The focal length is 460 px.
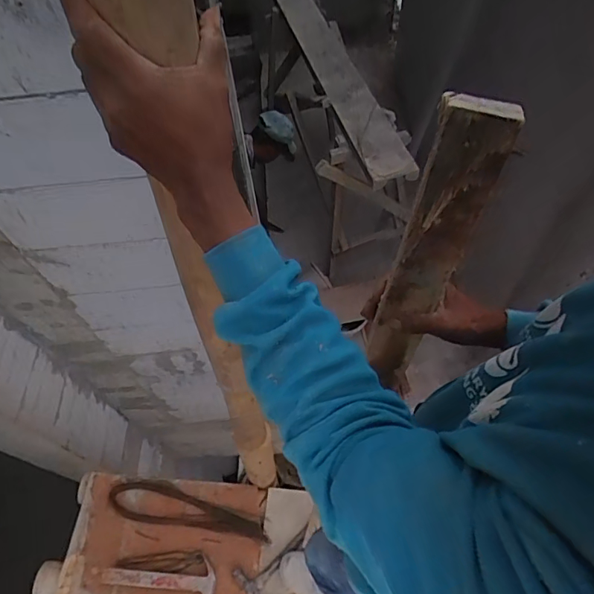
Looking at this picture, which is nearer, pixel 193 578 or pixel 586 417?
pixel 586 417

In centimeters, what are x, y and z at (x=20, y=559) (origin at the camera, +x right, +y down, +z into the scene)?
(-93.8, 89.0, 156.6)

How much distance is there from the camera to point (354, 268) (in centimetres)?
236.6

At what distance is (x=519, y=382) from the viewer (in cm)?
25.1

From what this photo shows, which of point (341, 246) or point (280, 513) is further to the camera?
point (341, 246)

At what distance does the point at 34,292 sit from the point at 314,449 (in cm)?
121.6

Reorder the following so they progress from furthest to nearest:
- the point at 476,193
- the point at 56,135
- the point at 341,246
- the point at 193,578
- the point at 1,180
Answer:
the point at 341,246
the point at 193,578
the point at 1,180
the point at 56,135
the point at 476,193

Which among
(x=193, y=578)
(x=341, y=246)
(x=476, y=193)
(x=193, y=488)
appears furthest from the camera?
(x=341, y=246)

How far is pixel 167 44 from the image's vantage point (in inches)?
11.87

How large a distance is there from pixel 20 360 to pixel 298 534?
0.956 meters

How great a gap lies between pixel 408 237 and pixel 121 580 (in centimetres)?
115.7

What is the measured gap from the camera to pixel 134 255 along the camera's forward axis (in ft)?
3.867

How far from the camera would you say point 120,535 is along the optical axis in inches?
48.23

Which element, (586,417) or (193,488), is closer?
(586,417)

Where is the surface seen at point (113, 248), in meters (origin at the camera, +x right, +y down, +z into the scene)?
(-0.457, -0.121, 1.151)

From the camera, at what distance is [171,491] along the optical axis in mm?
1293

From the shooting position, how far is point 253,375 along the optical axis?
346 millimetres

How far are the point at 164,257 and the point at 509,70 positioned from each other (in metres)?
1.605

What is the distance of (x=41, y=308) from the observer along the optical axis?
133.9 centimetres

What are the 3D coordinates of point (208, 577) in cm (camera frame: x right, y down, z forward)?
(-21.9, 69.7, 114.9)

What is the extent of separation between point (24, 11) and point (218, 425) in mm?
2065

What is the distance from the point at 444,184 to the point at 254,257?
17.3 cm

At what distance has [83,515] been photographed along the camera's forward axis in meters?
1.246
